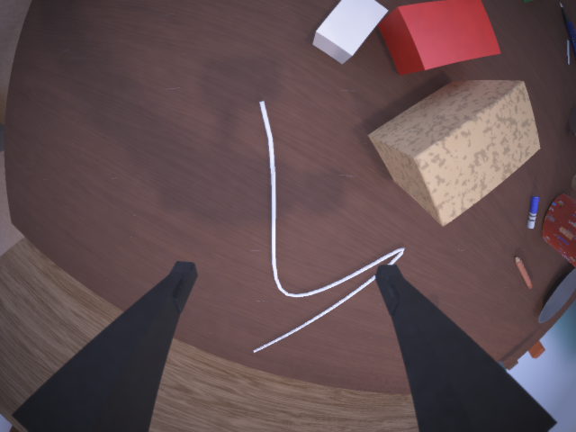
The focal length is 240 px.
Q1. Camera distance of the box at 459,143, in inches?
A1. 3.8 in.

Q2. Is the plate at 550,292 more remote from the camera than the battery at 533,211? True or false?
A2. True

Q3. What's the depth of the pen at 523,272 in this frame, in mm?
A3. Maybe 224 mm.

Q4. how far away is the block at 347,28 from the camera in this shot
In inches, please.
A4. It's 4.4 in away.

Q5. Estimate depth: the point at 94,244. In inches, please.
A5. The depth is 9.2 in.

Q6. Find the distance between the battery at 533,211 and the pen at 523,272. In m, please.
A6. About 0.105 m.

